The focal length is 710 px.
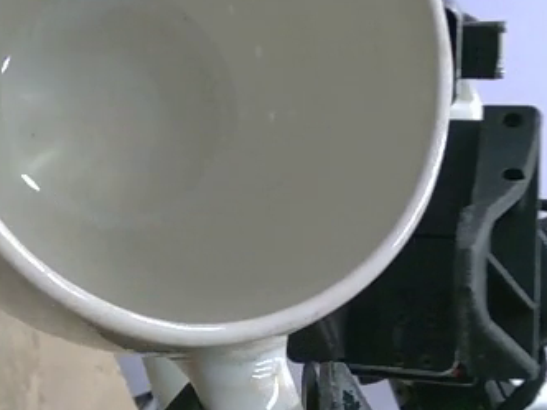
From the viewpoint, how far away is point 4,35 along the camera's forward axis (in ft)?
0.395

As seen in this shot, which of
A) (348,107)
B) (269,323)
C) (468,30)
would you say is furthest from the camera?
(468,30)

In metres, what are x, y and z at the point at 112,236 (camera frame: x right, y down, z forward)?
(-0.028, 0.006, 0.127)

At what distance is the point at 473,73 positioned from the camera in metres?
0.294

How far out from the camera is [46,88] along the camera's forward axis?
12.8 cm

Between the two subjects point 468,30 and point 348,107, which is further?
point 468,30

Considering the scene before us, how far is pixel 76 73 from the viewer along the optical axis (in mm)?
131

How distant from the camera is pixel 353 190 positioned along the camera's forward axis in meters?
0.124

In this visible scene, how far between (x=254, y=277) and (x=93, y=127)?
42 millimetres

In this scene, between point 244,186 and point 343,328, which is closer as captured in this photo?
point 244,186

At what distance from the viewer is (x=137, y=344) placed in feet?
0.336

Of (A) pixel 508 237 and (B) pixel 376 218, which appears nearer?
(B) pixel 376 218

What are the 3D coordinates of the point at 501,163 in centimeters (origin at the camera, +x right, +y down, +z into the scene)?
(7.8, -1.4, 23.8)

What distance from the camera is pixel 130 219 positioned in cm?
13.1

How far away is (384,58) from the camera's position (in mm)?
127

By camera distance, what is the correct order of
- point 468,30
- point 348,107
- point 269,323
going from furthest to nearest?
point 468,30 → point 348,107 → point 269,323

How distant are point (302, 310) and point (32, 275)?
0.039 m

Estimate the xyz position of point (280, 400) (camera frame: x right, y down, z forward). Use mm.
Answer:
(1, 32, 114)

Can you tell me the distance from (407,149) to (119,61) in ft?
0.181

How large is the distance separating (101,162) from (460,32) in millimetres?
196

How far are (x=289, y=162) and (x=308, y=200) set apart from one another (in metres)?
0.010

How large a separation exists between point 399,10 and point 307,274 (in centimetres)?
4.9

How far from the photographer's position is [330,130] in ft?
0.432
